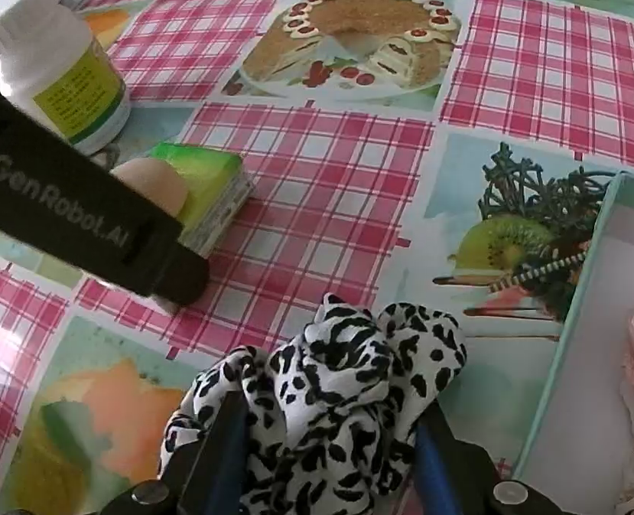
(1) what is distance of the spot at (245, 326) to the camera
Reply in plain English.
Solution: I'd estimate 16 centimetres.
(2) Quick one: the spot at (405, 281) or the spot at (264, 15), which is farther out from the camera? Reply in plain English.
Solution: The spot at (264, 15) lies farther out.
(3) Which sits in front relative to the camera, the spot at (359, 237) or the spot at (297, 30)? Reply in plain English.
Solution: The closer one is the spot at (359, 237).
